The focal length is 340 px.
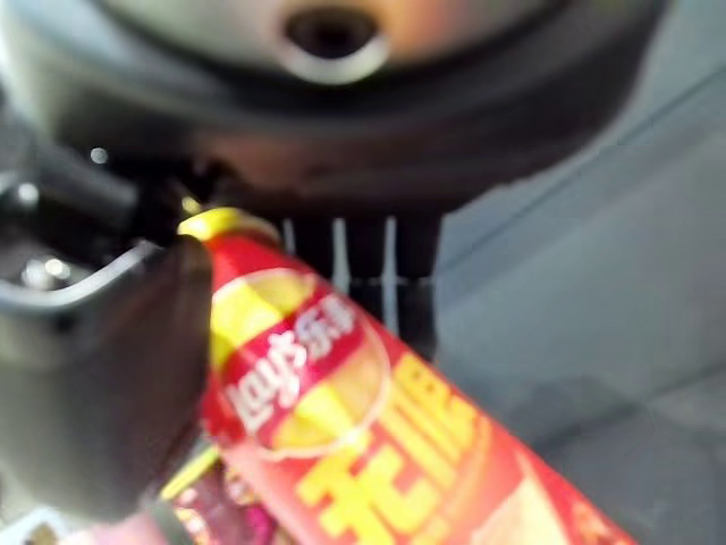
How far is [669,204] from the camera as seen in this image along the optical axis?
26.9 cm

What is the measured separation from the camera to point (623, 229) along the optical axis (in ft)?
0.932

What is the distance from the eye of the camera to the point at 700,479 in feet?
0.694

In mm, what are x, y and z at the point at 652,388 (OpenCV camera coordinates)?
(252, 90, 295)

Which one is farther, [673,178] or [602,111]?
[673,178]

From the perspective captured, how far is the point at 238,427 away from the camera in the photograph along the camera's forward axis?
0.235 feet

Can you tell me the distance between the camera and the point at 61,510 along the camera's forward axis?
0.062m

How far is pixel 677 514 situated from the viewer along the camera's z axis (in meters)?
0.203

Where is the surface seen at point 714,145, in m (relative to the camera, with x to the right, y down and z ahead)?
(0.263, -0.103, 0.250)

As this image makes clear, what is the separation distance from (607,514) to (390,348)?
0.275 m

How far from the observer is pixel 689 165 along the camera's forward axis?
259mm

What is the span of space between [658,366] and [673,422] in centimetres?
4.9

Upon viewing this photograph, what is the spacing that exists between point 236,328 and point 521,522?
0.067m

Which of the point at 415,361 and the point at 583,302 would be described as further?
the point at 583,302

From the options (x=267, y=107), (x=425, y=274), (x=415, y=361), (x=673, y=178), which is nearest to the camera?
(x=267, y=107)

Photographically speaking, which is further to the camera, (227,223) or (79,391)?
(227,223)

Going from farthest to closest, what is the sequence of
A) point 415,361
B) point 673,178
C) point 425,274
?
point 673,178 > point 425,274 > point 415,361

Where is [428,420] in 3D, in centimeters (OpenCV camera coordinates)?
(1.4, 2.8, 7.1)

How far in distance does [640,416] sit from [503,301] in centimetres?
14.5

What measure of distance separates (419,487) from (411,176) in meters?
0.059

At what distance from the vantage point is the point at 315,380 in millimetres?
70

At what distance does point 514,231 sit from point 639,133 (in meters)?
0.115

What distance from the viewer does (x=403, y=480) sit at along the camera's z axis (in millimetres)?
65
